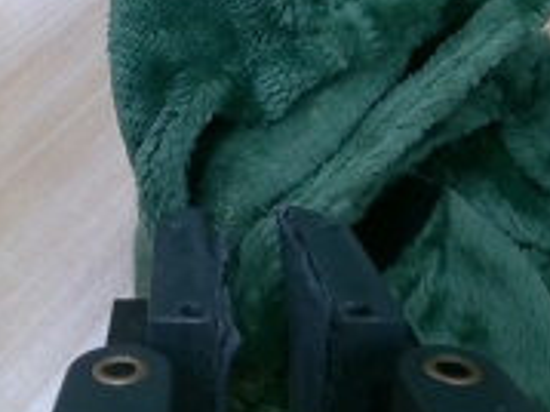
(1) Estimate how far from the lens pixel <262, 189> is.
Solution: Approximately 3.8in.
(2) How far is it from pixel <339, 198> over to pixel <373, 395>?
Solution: They're about 1.3in apart.
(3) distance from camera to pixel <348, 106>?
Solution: About 4.0in from the camera.
